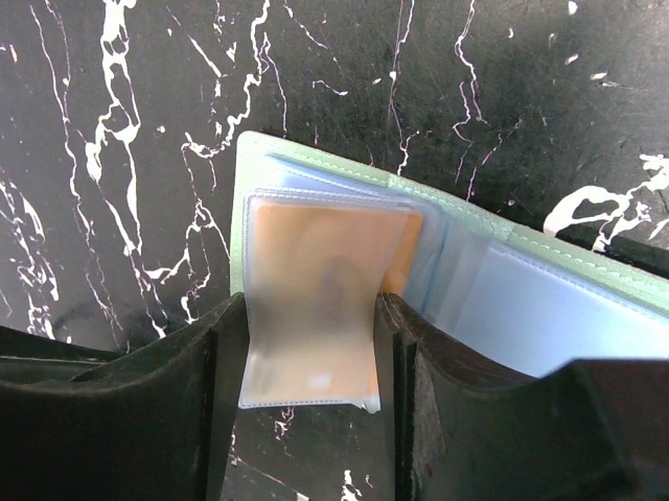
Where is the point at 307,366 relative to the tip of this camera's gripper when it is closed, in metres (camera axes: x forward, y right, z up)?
(0.007, -0.002, -0.026)

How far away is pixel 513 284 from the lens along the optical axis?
12.8 centimetres

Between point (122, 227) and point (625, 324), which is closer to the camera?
point (625, 324)

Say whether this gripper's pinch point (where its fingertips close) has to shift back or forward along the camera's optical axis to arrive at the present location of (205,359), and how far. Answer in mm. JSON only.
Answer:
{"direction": "back", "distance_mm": 60}

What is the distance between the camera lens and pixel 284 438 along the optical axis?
232 mm

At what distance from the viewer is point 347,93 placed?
133 mm

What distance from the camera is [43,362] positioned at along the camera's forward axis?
0.141m

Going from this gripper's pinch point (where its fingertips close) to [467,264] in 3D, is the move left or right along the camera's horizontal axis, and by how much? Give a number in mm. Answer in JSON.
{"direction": "right", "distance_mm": 51}

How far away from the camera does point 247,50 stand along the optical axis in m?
0.143

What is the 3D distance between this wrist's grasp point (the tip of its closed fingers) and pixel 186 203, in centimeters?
8.3

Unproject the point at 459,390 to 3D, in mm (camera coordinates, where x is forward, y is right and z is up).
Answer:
(61, 18, -20)

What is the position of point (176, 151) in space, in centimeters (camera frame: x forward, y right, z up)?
(17.8, -6.9, 4.5)

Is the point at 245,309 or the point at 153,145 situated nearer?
the point at 245,309

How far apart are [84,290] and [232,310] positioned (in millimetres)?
201

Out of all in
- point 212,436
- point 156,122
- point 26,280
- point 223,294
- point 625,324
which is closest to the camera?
point 212,436

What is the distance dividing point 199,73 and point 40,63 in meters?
0.100

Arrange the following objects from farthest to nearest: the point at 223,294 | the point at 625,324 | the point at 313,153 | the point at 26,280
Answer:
the point at 26,280, the point at 223,294, the point at 313,153, the point at 625,324

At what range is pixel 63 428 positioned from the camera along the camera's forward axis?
4.4cm

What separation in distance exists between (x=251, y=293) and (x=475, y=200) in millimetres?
78

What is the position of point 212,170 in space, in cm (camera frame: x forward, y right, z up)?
(17.3, -5.2, 3.5)

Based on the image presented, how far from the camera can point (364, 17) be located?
0.121 m

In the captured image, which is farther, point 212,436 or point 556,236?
point 556,236

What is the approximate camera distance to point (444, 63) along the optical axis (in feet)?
0.382

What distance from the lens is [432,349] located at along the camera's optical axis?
3.57 inches

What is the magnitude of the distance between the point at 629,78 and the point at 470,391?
0.092m

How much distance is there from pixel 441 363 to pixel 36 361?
0.457ft

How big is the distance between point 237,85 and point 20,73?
137mm
